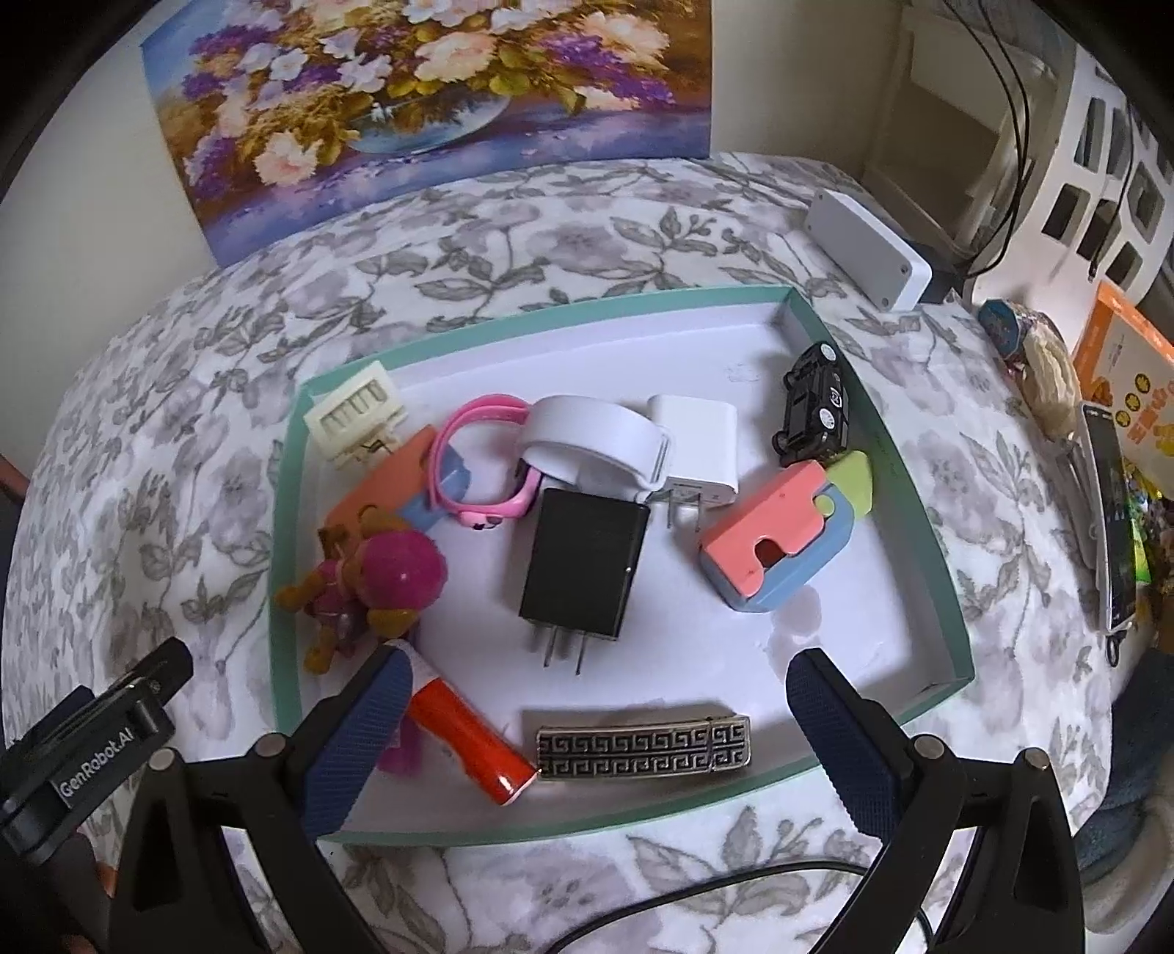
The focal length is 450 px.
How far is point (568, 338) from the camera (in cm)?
23.2
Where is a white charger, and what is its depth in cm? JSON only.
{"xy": [694, 448], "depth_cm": 17.9}
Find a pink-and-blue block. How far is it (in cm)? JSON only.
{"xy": [778, 536], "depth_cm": 17.0}
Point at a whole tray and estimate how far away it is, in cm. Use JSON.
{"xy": [287, 558], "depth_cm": 17.7}
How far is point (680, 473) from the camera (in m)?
0.175
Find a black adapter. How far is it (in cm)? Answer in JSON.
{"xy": [584, 562], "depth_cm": 16.1}
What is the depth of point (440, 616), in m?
0.183
